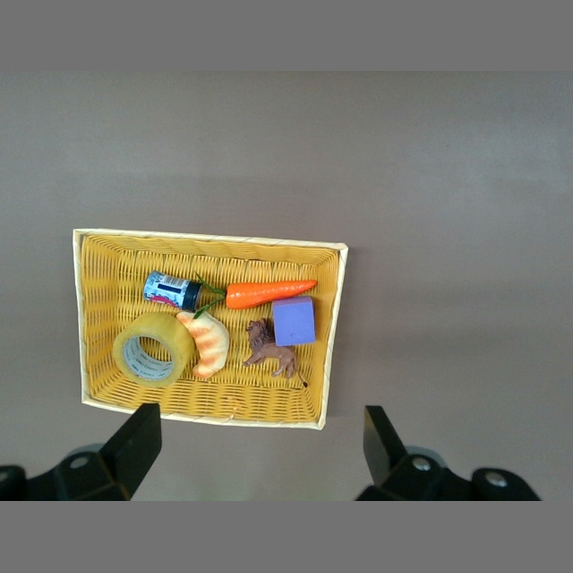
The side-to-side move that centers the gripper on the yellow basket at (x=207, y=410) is 11.6 centimeters to the left.
